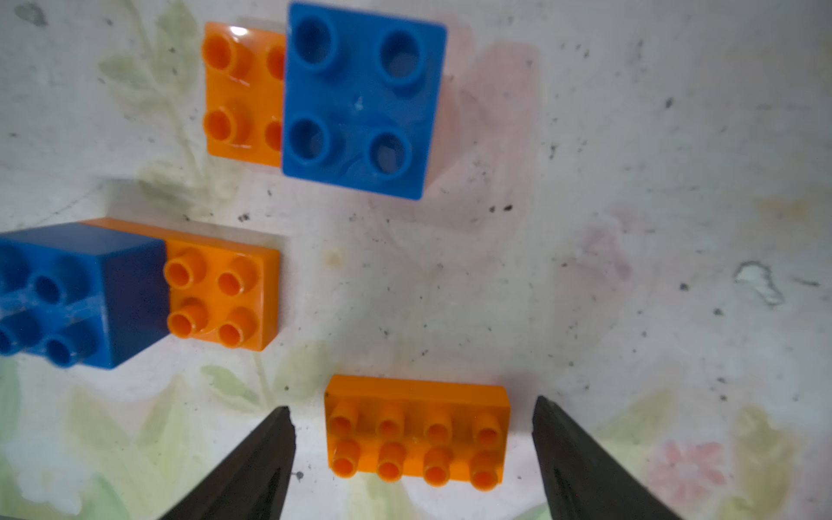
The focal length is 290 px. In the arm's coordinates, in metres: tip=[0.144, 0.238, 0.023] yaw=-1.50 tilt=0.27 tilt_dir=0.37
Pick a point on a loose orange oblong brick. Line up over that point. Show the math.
Loose orange oblong brick: at (416, 433)
Spot straight below the gripper: (414, 411)
Error right in the picture ≈ 0.000 m
Error up in the picture ≈ -0.008 m
Picture right, in the arm's axes = (cos(yaw), sin(yaw)) = (cos(-1.50), sin(-1.50)) = (0.071, -0.997)
Picture up, in the arm's axes = (-sin(yaw), cos(yaw)) = (0.997, 0.071)
Move = error right · picture right + error up · picture up = 0.000 · (0.071, -0.997) + (-0.008) · (0.997, 0.071) = (-0.008, -0.001) m
New position = tip + move = (0.144, 0.238) + (-0.008, -0.001) = (0.136, 0.237) m
Length of the move = √((-0.008)² + (-0.001)²) = 0.008 m
Lined up before the move (within 0.02 m)? 0.008 < 0.02, so yes
